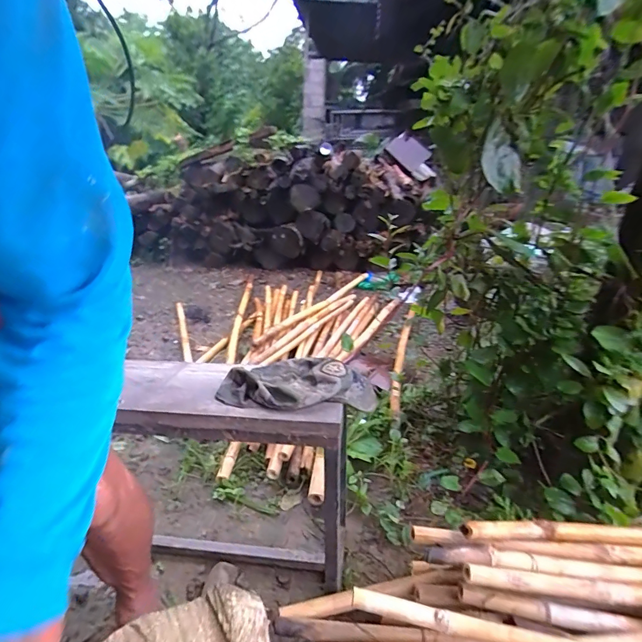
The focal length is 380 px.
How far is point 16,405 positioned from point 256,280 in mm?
2348

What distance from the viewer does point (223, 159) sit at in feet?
8.382

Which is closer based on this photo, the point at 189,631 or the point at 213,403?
the point at 189,631

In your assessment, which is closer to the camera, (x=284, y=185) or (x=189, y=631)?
(x=189, y=631)

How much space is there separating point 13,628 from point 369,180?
243.9 centimetres

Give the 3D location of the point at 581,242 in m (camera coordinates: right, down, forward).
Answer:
(0.602, -0.181, 0.889)

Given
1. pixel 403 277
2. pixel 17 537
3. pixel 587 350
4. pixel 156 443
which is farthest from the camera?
pixel 403 277

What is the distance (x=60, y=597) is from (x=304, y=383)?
0.473 m

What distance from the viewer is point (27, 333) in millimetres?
260

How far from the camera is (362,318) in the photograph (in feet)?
6.405

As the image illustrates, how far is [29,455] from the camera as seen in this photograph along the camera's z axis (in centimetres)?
23.2

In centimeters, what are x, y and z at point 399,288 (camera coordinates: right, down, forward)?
(46.7, -19.4, 229.2)

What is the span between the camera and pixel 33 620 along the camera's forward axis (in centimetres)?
21.1

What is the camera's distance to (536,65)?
730mm

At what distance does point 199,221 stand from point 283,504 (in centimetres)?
211.4

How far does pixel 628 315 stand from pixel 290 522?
2.831ft

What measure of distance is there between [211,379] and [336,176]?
2.002 meters

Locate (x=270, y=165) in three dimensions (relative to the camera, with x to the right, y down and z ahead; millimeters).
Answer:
(-326, -997, 2460)

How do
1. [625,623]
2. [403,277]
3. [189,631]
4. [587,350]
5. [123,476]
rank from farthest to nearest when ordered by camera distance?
[403,277]
[587,350]
[625,623]
[123,476]
[189,631]

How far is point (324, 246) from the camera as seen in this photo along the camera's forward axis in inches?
100.98

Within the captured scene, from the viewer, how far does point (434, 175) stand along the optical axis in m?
2.702

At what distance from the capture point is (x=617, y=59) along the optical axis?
0.701 m

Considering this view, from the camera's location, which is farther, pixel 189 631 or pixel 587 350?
pixel 587 350
